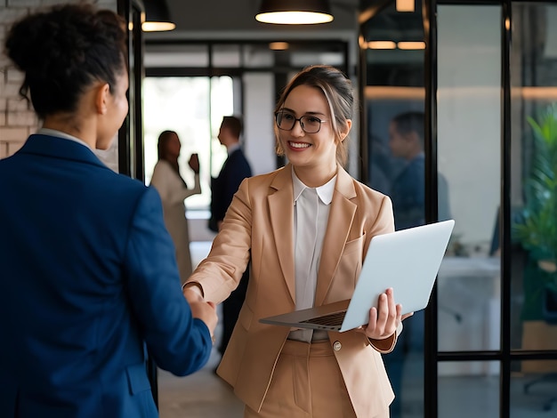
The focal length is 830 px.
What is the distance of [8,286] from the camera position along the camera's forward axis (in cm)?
153

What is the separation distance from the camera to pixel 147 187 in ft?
5.16

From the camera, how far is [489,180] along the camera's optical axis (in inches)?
159

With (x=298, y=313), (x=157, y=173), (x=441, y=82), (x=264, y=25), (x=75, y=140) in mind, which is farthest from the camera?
(x=264, y=25)

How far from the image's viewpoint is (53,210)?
151 cm

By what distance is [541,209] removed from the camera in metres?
4.05

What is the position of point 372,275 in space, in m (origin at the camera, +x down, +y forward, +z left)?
(0.16, 1.97, -0.22)

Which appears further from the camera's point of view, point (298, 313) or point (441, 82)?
point (441, 82)

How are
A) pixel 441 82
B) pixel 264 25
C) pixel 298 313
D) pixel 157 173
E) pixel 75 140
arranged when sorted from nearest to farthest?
pixel 75 140 → pixel 298 313 → pixel 441 82 → pixel 157 173 → pixel 264 25

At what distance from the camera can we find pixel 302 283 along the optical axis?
92.1 inches

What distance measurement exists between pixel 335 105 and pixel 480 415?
237 centimetres

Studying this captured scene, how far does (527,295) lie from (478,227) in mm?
421

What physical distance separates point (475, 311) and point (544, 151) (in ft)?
2.79

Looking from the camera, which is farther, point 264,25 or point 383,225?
point 264,25

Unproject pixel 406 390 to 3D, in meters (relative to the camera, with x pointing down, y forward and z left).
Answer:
(0.98, 4.47, -0.69)

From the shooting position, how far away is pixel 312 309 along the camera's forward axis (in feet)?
7.02

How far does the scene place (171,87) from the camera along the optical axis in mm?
6629

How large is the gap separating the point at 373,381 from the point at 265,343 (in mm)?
322

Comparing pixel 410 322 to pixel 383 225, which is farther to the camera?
pixel 410 322

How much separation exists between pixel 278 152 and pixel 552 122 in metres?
2.02

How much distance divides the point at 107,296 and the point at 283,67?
5.81m

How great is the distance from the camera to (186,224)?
5.62 m

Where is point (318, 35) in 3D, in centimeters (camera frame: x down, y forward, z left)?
(-147, 700, -33)
